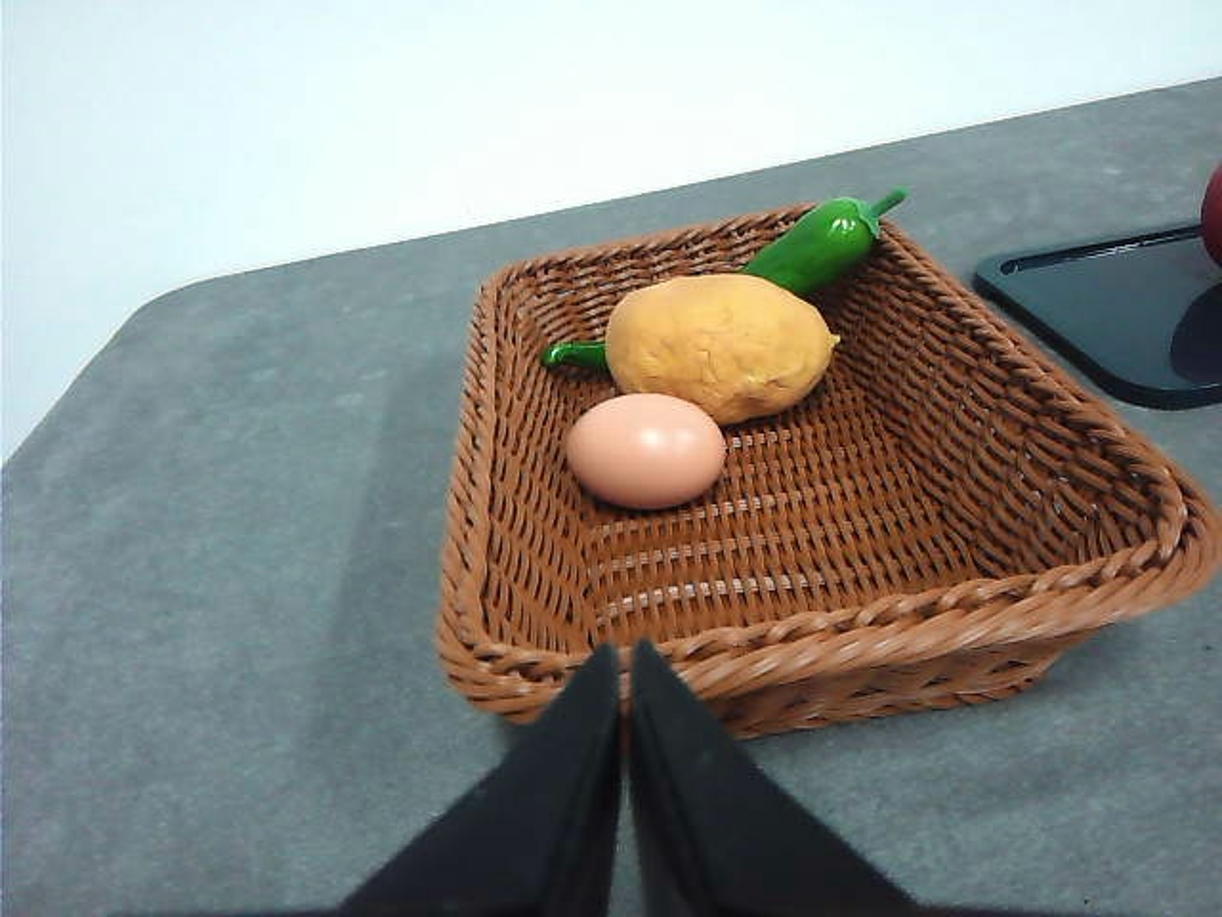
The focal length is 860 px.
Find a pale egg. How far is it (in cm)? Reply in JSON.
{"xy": [646, 447], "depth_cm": 31.1}
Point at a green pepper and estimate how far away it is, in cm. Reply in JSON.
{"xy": [825, 241], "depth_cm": 38.6}
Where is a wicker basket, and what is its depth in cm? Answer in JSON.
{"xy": [802, 631], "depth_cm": 20.1}
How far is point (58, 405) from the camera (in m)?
0.53
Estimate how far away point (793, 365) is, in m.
0.34
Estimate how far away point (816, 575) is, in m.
0.29
